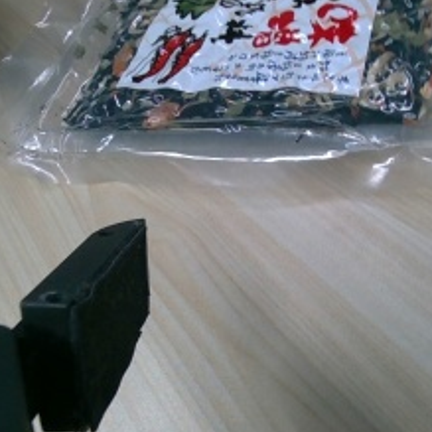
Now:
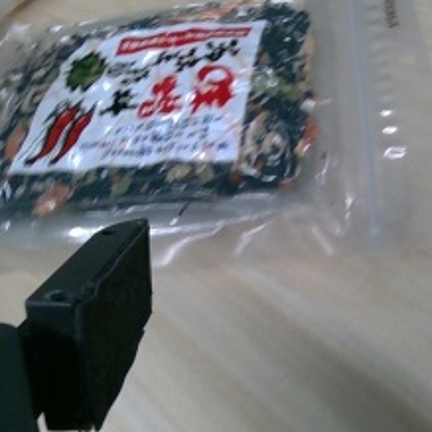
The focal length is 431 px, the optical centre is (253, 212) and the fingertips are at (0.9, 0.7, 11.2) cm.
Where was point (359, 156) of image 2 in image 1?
out of view
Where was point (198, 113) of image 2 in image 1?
[317, 47]
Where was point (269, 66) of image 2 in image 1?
[391, 11]
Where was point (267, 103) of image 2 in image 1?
[390, 45]
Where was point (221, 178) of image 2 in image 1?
[343, 109]
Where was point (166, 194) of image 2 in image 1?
[283, 119]
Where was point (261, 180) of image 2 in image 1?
[384, 115]
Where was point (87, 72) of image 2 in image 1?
[198, 1]
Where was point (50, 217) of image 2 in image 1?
[159, 131]
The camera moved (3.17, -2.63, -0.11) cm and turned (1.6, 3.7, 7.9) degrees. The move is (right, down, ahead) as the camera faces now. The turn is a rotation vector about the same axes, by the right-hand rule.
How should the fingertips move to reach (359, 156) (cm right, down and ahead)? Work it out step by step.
In image 1: out of view, so can't triangulate
Estimated depth ≈ 17.8 cm
Right of the camera = (x - centre x) * depth / focal length = (359 - 253) * 17.8 / 431 = 4.4 cm
Down from the camera = (y - centre y) * depth / focal length = (156 - 212) * 17.8 / 431 = -2.3 cm
Offset = (right, down, depth) - fingertips = (4.4, -2.3, 17.8) - (0.9, 0.7, 11.2) = (3.5, -3.0, 6.6) cm
If I closed now, would that point be between the fingertips? no
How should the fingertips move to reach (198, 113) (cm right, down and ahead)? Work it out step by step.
In image 1: (317, 47)
Lens distortion: small
With the camera's turn undone = (317, 47) rotated by (-1.6, -3.7, -7.9) degrees = (266, 56)
Parallax in x = 266 - 198 = 68 px
Pixels from centre = 266 - 253 = 13 px
Depth = (focal length * move right - pixels from centre * move ahead) / parallax = (431 * 3.17 - 13 * (-0.11)) / 68 = (1366.27 - (-1.43)) / 68 = 1367.7 / 68 = 20.1 cm
Right of the camera = (x - centre x) * depth / focal length = (198 - 253) * 20.1 / 431 = -2.6 cm
Down from the camera = (y - centre y) * depth / focal length = (113 - 212) * 20.1 / 431 = -4.6 cm
Offset = (right, down, depth) - fingertips = (-2.6, -4.6, 20.1) - (0.9, 0.7, 11.2) = (-3.5, -5.3, 8.9) cm
If I closed now, would that point be between the fingertips? no
